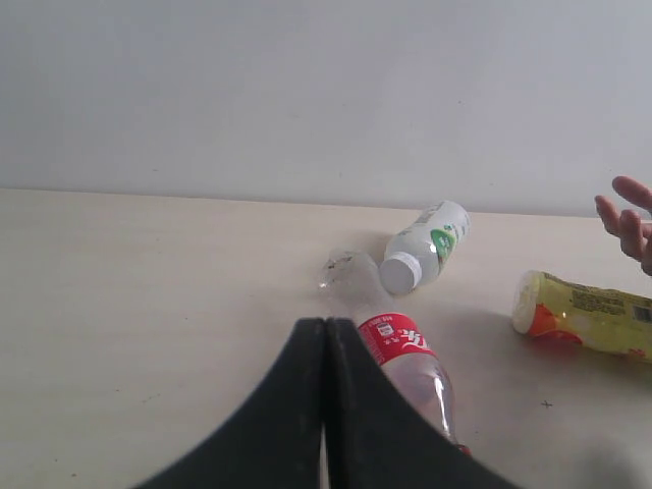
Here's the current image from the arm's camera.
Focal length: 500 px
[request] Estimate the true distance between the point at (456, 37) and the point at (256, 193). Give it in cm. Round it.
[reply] 34
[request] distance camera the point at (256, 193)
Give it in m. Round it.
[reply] 0.72
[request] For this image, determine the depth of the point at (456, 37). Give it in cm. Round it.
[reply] 66
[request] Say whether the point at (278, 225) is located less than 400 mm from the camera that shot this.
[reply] No.
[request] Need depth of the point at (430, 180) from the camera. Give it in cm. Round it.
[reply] 76
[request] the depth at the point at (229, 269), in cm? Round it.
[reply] 54
